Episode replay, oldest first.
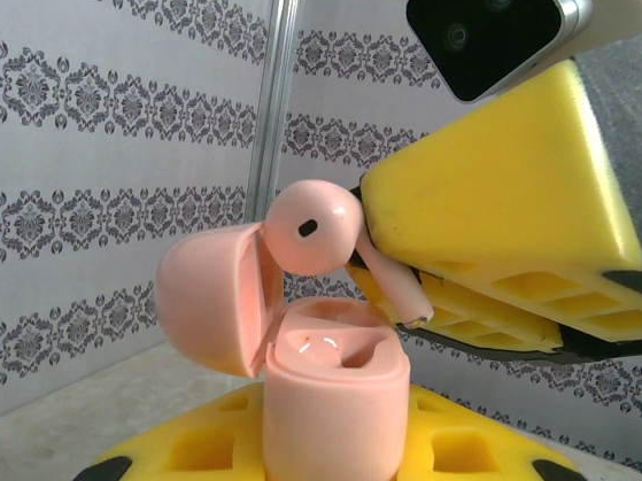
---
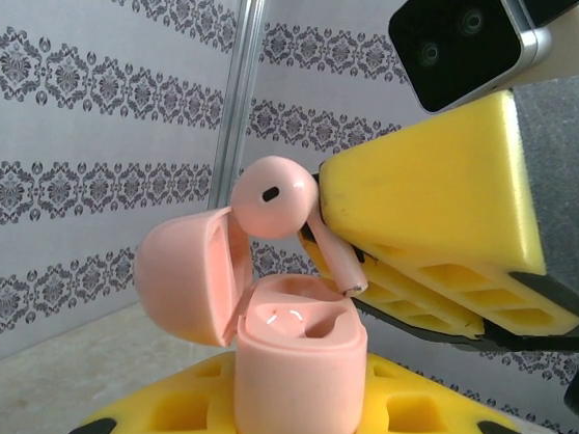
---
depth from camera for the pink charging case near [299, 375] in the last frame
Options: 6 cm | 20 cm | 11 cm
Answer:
6 cm
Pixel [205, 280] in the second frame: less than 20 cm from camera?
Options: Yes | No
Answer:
Yes
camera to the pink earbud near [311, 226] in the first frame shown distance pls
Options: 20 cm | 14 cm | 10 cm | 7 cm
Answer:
7 cm
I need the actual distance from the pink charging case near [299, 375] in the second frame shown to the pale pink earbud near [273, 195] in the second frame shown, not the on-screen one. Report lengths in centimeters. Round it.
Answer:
4 cm
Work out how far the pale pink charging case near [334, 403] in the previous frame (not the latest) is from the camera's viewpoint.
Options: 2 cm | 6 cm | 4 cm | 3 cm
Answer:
6 cm
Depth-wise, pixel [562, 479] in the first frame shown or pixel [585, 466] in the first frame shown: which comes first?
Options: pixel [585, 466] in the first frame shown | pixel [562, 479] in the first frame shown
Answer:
pixel [562, 479] in the first frame shown
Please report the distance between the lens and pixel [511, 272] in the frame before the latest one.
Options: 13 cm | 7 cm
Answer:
7 cm
